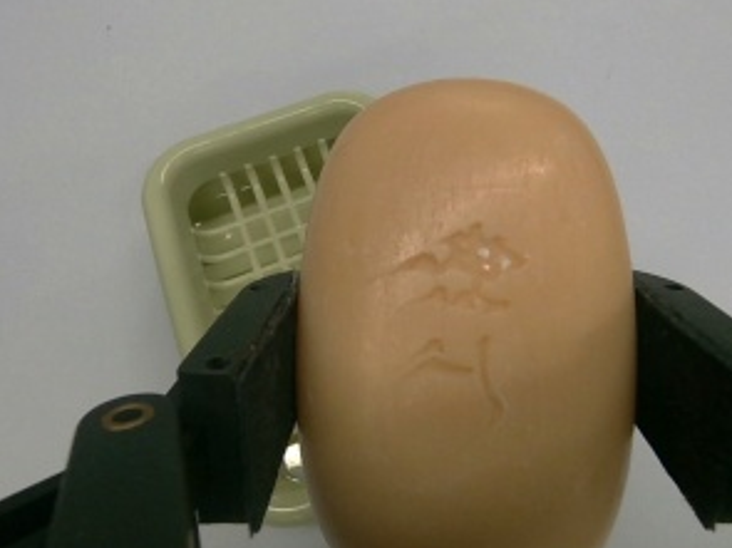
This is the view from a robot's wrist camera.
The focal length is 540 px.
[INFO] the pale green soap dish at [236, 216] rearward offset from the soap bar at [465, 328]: 11 cm
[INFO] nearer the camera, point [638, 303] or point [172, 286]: point [638, 303]
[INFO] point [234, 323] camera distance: 8 cm
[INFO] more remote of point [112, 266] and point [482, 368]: point [112, 266]
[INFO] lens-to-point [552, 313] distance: 7 cm
